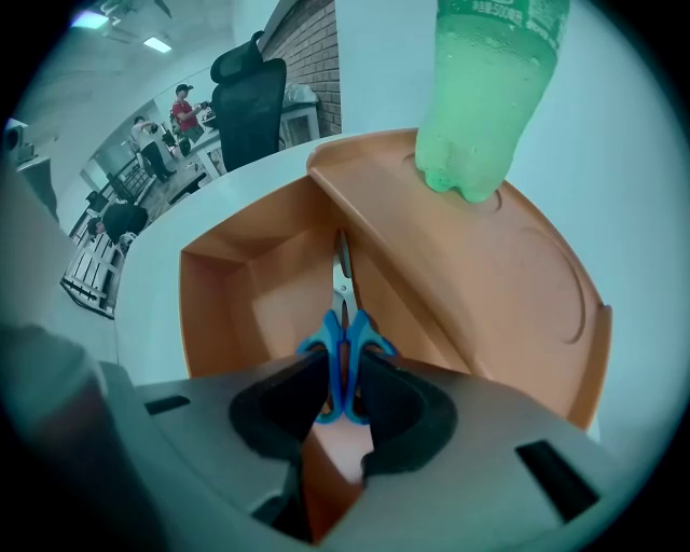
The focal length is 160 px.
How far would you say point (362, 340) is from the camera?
10.8 cm

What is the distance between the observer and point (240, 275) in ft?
0.47

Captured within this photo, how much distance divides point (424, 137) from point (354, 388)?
0.571ft

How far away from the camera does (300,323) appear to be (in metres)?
0.12

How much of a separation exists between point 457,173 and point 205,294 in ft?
0.63

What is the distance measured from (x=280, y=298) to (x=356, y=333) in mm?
69

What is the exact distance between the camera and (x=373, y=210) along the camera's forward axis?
0.09m

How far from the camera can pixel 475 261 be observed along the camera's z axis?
6.8 cm

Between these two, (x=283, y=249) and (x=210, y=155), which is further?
(x=210, y=155)

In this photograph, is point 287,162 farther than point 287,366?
Yes

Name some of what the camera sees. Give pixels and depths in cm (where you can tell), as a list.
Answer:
- orange box (221, 286): 13.2 cm
- green soda bottle (486, 97)

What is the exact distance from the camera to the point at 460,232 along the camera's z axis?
0.08m

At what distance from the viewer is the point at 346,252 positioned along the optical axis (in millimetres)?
139

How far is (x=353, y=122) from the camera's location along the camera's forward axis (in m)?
0.33

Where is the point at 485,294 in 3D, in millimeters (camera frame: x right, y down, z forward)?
(65, 11, 60)

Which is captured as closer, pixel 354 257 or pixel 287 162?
pixel 354 257

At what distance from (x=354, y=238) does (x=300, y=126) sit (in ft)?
4.49

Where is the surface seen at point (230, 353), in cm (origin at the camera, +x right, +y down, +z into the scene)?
(-8.6, 6.1, 9.9)
